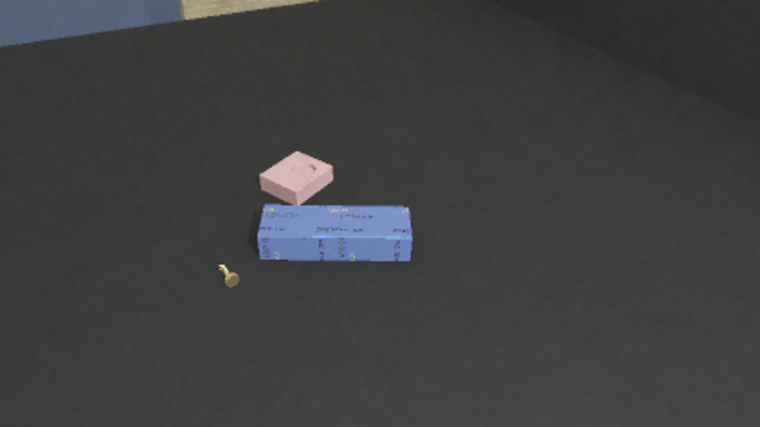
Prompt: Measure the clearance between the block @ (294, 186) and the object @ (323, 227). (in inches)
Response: 1.6 inches

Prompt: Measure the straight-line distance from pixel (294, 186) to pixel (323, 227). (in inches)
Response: 3.9 inches

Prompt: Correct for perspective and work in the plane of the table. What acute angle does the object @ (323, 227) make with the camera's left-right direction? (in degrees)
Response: 2°

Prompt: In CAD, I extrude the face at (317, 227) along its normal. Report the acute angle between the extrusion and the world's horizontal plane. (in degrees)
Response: 88°

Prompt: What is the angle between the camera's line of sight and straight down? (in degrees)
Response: 52°

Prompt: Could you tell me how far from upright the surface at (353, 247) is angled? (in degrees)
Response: 1°

